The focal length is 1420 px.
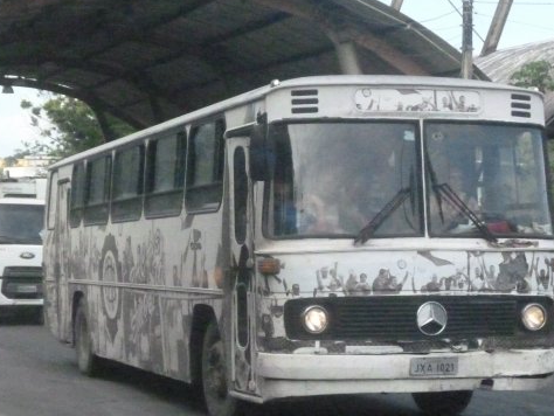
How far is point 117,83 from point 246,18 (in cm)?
1190

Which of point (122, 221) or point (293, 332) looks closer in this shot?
point (293, 332)

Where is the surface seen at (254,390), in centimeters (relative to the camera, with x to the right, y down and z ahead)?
(-18, 143, 1105)

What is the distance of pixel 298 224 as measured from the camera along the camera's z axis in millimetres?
10790

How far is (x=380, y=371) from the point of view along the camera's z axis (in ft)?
34.7

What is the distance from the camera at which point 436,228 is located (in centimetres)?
1091

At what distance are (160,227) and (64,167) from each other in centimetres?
546

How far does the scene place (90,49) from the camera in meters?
37.9

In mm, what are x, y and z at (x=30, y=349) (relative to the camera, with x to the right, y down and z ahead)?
(-3908, 2256, 22431)

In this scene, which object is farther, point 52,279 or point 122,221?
point 52,279

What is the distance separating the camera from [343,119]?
10978mm

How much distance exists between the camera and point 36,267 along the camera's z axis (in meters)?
30.0

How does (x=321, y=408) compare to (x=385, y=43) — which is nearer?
(x=321, y=408)

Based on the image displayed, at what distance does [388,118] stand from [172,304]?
140 inches

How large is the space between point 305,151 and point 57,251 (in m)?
9.06

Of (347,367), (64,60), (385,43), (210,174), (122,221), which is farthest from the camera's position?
(64,60)

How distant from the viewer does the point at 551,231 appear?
11.4m

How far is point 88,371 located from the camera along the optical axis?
1747 centimetres

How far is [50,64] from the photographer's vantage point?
135 ft

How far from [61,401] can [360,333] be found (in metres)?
5.01

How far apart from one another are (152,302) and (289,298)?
3870mm

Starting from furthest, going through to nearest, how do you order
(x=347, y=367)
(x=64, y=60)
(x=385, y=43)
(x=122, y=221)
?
1. (x=64, y=60)
2. (x=385, y=43)
3. (x=122, y=221)
4. (x=347, y=367)

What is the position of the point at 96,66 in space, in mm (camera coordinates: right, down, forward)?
(-5164, -4061, 40516)
